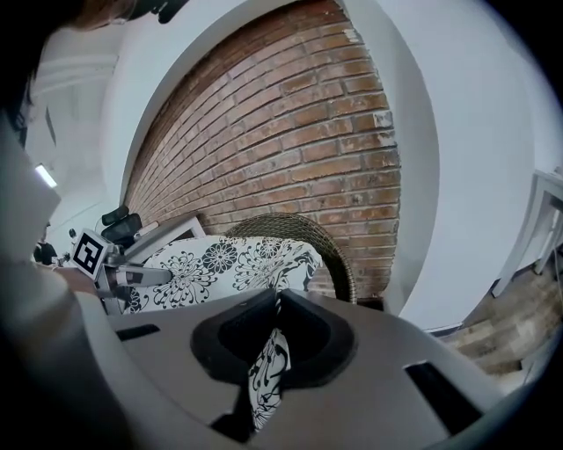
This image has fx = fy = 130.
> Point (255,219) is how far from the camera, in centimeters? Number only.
52
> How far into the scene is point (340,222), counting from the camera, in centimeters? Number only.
48
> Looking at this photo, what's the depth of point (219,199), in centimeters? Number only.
65
